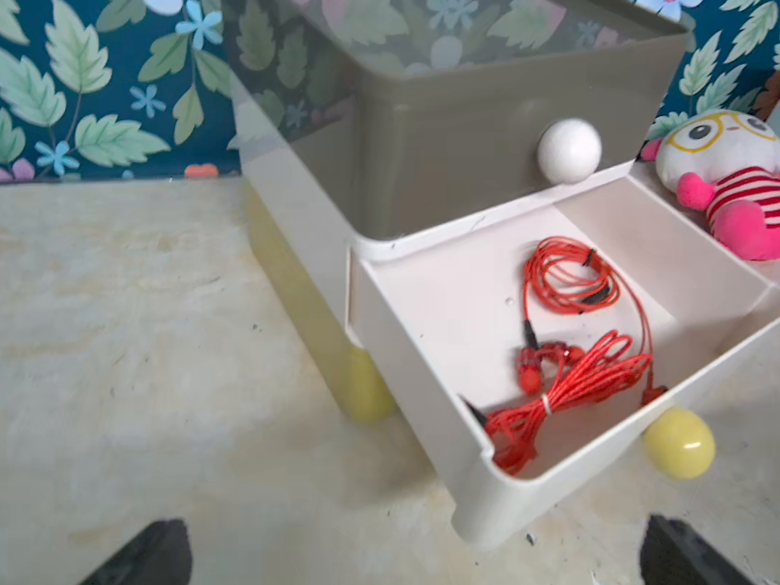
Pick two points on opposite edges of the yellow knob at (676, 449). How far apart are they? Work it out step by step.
Actual span: about 2.7 cm
Endpoints: (658, 468), (704, 422)
Span in the image = sqrt((704 - 658)^2 + (468 - 422)^2) = 65 px
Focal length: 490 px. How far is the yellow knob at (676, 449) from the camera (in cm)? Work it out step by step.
Depth = focal length * actual span / span in the image = 490 * 2.7 / 65 = 20.4 cm
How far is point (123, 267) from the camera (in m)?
0.383
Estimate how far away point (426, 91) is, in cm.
18.0
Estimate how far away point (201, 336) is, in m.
0.347
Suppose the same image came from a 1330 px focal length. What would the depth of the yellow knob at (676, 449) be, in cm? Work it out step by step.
Depth = focal length * actual span / span in the image = 1330 * 2.7 / 65 = 55.2 cm
